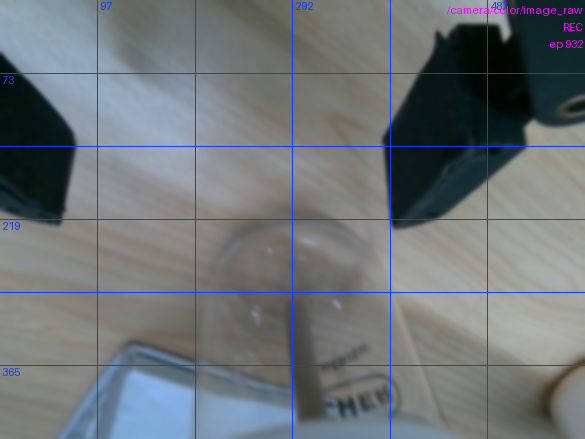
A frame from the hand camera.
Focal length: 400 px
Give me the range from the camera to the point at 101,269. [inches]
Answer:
Relative to the camera, the point at 101,269 sits at a depth of 6.4 inches.
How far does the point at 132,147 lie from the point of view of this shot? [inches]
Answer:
From the viewpoint of this photo, the point at 132,147 is 5.2 inches away.
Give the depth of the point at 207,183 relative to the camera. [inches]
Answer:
In camera coordinates, the point at 207,183 has a depth of 5.7 inches.
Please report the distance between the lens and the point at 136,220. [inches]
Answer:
The point at 136,220 lies at roughly 5.9 inches from the camera.
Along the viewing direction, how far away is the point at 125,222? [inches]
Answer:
In this image, the depth of the point at 125,222 is roughly 5.9 inches.
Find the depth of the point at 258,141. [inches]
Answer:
The distance from the camera to the point at 258,141 is 5.4 inches.
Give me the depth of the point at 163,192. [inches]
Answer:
The estimated depth of the point at 163,192 from the camera is 5.7 inches.
